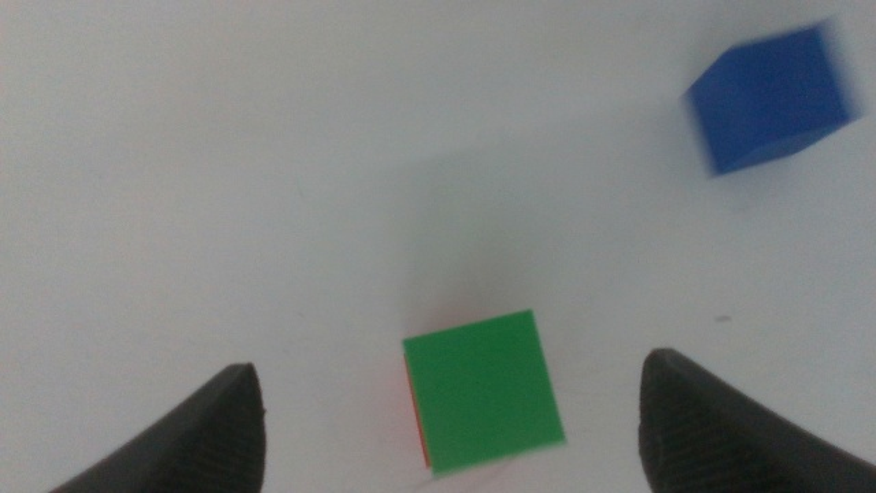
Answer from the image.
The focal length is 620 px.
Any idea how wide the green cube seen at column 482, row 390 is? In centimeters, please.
4.6 centimeters.
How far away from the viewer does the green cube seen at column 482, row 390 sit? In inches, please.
8.1 inches.
